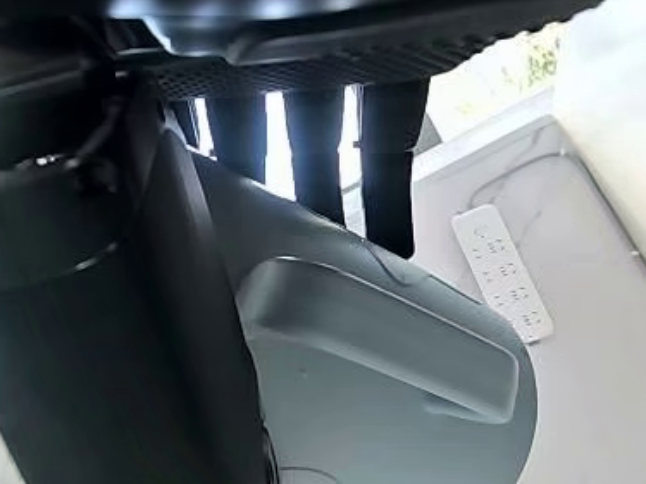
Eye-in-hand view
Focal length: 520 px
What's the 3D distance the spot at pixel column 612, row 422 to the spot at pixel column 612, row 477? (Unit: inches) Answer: 2.8 inches
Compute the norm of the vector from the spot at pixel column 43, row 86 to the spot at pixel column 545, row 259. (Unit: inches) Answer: 32.9 inches
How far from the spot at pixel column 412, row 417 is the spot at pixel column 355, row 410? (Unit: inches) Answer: 0.6 inches
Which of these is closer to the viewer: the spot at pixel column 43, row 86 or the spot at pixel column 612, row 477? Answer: the spot at pixel column 43, row 86
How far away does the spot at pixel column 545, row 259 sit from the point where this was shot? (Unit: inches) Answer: 31.9 inches
